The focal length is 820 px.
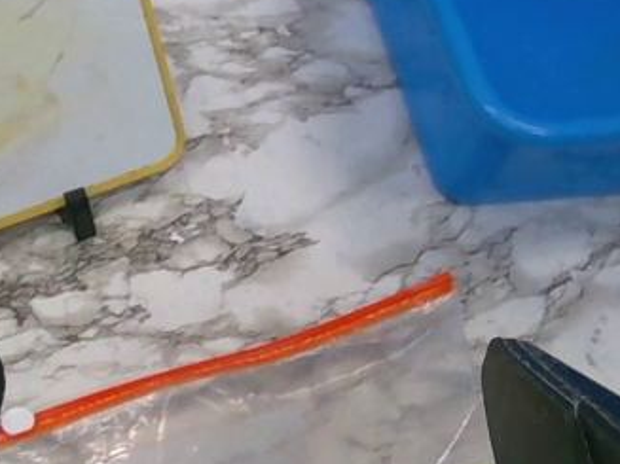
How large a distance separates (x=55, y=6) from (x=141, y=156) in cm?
9.9

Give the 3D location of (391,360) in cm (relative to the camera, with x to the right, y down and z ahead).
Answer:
(5.0, 8.1, 51.3)

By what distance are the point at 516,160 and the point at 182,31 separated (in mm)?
261

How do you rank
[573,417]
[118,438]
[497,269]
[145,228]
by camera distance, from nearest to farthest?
[573,417] → [118,438] → [145,228] → [497,269]

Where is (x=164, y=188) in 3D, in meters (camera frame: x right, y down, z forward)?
(-0.096, -0.028, 0.536)

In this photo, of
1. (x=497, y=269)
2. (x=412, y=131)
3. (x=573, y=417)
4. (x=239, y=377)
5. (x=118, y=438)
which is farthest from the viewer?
(x=412, y=131)

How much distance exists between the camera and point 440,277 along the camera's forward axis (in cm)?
55.1

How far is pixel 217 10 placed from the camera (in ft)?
2.057

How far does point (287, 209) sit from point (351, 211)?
45 mm

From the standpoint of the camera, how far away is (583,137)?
477mm

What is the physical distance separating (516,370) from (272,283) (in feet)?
1.276

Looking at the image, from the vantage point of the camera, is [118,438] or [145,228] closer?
[118,438]

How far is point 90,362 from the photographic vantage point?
46.6cm

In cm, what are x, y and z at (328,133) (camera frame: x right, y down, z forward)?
(1.3, -7.0, 59.3)

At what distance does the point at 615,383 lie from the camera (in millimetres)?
545

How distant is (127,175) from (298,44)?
19.6 cm

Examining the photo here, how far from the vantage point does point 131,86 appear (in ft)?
1.613

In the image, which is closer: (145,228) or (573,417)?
(573,417)

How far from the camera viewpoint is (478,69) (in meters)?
0.482

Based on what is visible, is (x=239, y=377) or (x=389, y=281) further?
(x=389, y=281)

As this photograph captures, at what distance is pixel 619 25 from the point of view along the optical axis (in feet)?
2.386

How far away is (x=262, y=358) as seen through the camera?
0.492m

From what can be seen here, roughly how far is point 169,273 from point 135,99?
0.354ft
